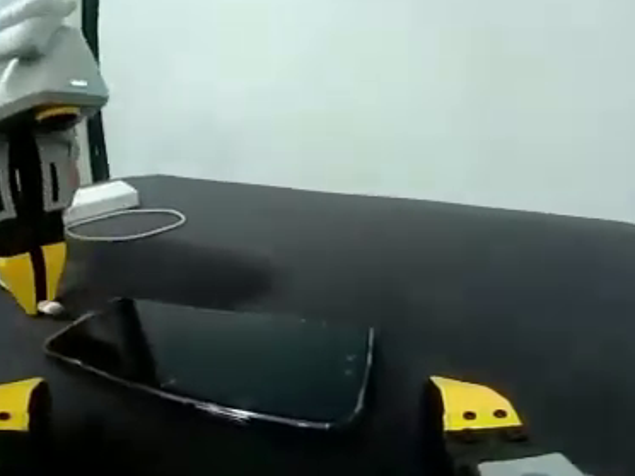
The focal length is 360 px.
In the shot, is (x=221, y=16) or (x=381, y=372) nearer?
(x=381, y=372)

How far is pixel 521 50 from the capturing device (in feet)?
1.18

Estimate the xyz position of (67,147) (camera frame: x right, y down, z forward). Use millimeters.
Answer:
(-165, -61, 194)

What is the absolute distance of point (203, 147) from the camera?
0.72 metres

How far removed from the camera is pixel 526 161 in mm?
404

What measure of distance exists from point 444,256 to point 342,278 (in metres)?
0.10

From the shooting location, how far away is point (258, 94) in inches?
23.99

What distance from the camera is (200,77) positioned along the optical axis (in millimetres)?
675

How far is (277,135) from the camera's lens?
615mm

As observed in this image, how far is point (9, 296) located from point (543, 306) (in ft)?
1.22

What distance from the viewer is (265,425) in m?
0.12

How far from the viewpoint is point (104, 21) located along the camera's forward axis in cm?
82.2

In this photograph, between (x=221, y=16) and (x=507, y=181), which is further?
(x=221, y=16)

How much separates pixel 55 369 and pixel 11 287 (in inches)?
2.87

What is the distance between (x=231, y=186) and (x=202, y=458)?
58.0 cm

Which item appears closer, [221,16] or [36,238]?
[36,238]

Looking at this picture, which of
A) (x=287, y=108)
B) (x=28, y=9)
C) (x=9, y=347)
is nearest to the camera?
(x=28, y=9)

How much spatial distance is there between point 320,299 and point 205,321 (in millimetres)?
72

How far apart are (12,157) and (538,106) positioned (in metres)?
0.53

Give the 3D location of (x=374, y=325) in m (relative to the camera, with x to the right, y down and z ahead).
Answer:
(0.032, 0.046, 0.190)

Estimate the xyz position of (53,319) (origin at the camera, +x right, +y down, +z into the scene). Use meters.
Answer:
(-0.160, 0.055, 0.176)

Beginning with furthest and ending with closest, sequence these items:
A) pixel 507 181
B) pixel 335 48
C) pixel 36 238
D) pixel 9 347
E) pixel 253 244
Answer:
pixel 335 48 > pixel 507 181 > pixel 253 244 > pixel 36 238 > pixel 9 347

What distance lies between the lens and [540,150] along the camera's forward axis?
0.39 metres
